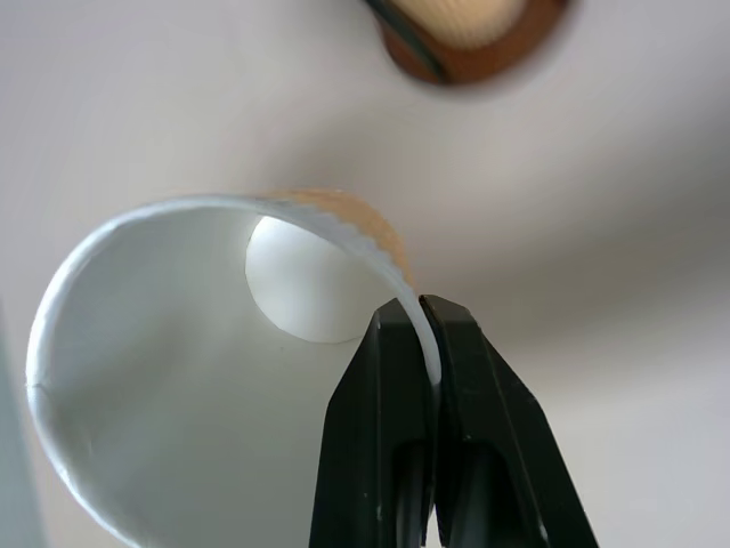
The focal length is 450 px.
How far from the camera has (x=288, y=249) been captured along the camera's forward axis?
14.2 cm

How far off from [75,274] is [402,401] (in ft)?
0.169

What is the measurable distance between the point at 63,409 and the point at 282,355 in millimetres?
72

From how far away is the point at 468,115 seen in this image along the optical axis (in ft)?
0.746

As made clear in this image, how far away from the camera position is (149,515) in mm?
76

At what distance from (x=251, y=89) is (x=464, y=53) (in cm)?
13.5

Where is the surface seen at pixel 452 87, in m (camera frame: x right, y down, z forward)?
(0.044, -0.096, 0.228)

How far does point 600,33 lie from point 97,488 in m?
0.243

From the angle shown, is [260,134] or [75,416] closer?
[75,416]

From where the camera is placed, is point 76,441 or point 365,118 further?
point 365,118

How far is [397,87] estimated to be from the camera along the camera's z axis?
9.41 inches

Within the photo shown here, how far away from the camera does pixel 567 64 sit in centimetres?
20.6

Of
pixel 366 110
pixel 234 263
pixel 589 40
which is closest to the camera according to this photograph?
pixel 234 263

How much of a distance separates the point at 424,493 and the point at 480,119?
0.665 ft

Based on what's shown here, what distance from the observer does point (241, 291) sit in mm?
143

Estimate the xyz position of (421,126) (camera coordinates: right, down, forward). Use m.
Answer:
(0.030, -0.079, 0.238)

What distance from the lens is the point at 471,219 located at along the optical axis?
23.4 cm

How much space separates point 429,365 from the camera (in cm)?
6.9

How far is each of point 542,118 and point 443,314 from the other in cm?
17.5

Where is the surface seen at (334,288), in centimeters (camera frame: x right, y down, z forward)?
(-1.0, 0.4, 14.3)

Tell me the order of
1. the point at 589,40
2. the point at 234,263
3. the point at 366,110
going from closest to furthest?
the point at 234,263 → the point at 589,40 → the point at 366,110

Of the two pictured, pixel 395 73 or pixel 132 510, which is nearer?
pixel 132 510

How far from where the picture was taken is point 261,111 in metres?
0.278
